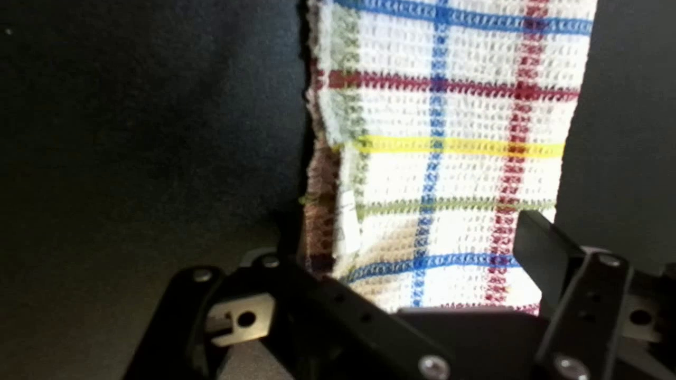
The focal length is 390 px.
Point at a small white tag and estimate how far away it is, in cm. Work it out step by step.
Location: (346, 224)
Opposite edges: (347, 253), (349, 190)
Apparent size = √((349 - 347)² + (253 - 190)²) = 63 px
Physical size ≈ 2.7 cm
Depth = focal length · physical size / apparent size = 390 · 2.7 / 63 = 16.7 cm
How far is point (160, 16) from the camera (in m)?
0.132
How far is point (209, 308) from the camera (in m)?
0.098
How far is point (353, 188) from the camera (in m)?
0.163
